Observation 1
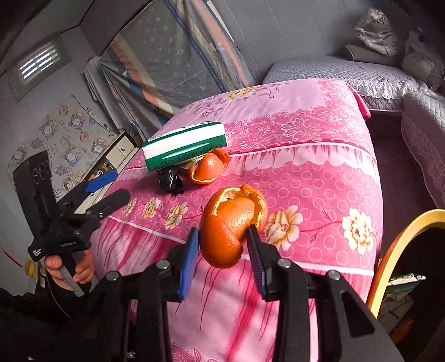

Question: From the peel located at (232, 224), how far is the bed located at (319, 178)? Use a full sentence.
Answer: Measured point to point, the peel located at (232, 224) and the bed located at (319, 178) are 14.1 cm apart.

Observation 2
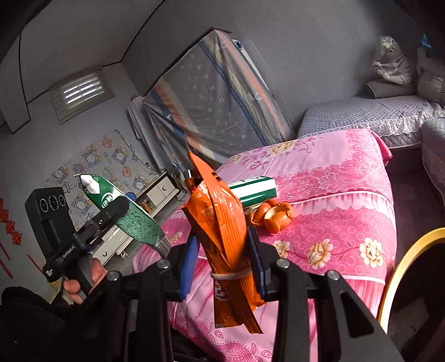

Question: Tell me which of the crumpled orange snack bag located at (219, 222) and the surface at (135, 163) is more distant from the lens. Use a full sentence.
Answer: Of the crumpled orange snack bag located at (219, 222) and the surface at (135, 163), the more distant from the viewpoint is the surface at (135, 163).

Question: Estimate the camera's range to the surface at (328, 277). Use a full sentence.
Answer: The estimated depth of the surface at (328, 277) from the camera is 6.2 cm.

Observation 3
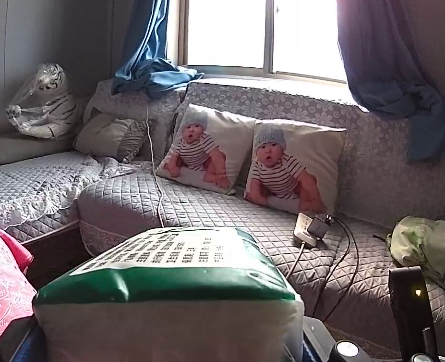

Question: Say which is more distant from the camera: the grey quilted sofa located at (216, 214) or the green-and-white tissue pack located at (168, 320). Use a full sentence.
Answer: For the grey quilted sofa located at (216, 214) versus the green-and-white tissue pack located at (168, 320), the deeper object is the grey quilted sofa.

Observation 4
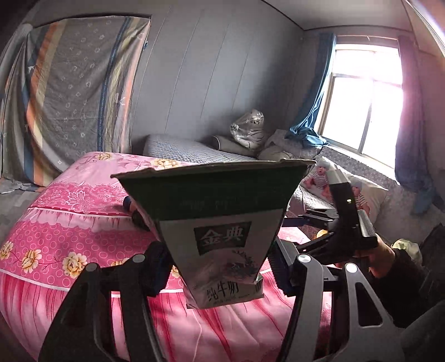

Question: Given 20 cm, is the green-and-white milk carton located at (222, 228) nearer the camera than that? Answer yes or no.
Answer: Yes.

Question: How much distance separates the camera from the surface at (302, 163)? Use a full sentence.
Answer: The surface at (302, 163) has a depth from the camera of 7.1 cm.

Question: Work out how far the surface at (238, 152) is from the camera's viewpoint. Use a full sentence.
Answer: Measured from the camera, the surface at (238, 152) is 202.8 cm away.

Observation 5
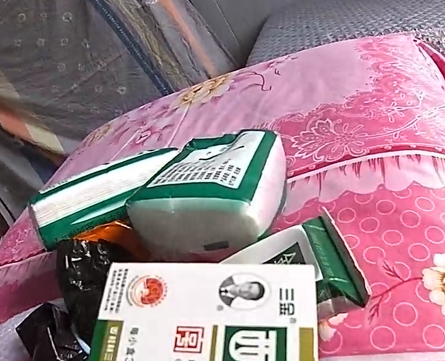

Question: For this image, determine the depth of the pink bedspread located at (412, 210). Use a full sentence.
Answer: Relative to the camera, the pink bedspread located at (412, 210) sits at a depth of 23.9 cm.

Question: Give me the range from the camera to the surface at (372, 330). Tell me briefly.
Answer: The surface at (372, 330) is at a depth of 18.0 cm.

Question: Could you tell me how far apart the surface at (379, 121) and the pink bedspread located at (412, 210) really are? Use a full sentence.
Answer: The real-world distance between the surface at (379, 121) and the pink bedspread located at (412, 210) is approximately 12.9 cm.

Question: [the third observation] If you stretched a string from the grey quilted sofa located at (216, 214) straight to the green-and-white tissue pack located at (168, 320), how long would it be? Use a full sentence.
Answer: Between the grey quilted sofa located at (216, 214) and the green-and-white tissue pack located at (168, 320), the distance is 92.6 cm.

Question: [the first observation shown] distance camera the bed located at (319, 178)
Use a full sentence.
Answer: The photo places the bed located at (319, 178) at a depth of 19.0 cm.

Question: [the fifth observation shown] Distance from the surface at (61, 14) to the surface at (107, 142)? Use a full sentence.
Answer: The actual distance between the surface at (107, 142) and the surface at (61, 14) is close to 110.4 cm.

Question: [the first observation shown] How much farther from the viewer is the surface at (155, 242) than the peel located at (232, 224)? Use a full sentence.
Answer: How much farther the surface at (155, 242) is than the peel located at (232, 224) from the camera: 13.3 cm.

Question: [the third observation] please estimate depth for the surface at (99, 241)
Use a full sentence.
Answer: The surface at (99, 241) has a depth from the camera of 106.0 cm.

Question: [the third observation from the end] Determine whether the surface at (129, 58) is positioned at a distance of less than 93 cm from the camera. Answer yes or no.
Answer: No.

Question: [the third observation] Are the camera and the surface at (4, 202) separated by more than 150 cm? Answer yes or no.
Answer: No.

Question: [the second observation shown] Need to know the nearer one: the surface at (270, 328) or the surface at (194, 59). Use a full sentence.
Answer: Looking at the surface at (270, 328) and the surface at (194, 59), the camera sits closer to the surface at (270, 328).

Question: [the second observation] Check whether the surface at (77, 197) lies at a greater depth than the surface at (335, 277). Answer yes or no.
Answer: Yes.

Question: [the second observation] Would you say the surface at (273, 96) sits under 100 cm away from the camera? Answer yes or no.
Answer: No.

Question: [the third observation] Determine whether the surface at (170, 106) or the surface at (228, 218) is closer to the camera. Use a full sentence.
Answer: Of the surface at (170, 106) and the surface at (228, 218), the lower depth value goes to the surface at (228, 218).

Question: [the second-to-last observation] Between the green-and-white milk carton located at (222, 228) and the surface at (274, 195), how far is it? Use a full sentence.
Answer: As the crow flies, the surface at (274, 195) to the green-and-white milk carton located at (222, 228) is 2.7 cm.

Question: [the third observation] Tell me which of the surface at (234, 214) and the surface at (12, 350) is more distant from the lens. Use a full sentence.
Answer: Of the surface at (234, 214) and the surface at (12, 350), the one farther from the camera is the surface at (234, 214).

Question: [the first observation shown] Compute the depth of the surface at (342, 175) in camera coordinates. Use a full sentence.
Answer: The surface at (342, 175) has a depth from the camera of 17.7 cm.

